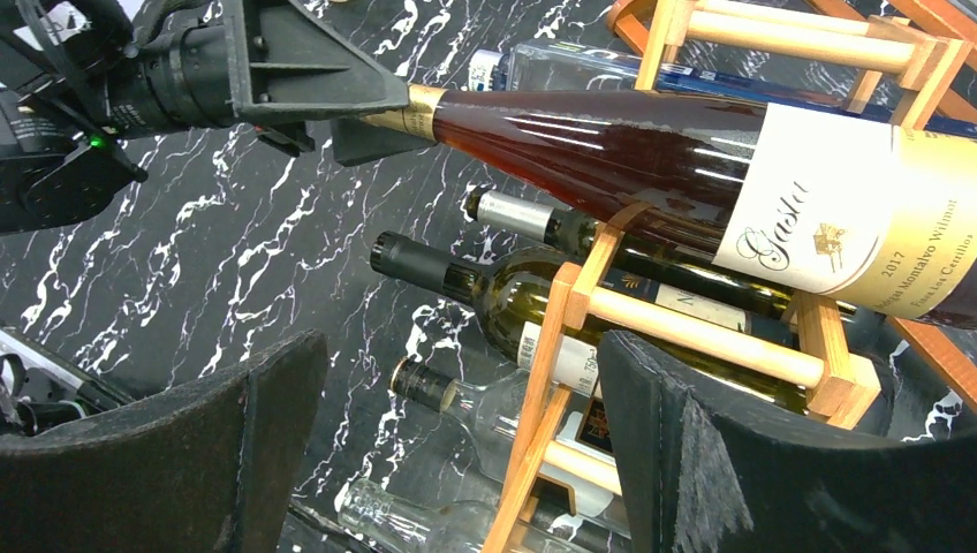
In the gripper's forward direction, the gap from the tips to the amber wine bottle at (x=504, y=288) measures 10.0 centimeters.
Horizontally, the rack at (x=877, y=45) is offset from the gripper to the right.
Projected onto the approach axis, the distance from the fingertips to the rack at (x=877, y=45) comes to 13.8 centimeters.
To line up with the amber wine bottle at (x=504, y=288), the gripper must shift right.
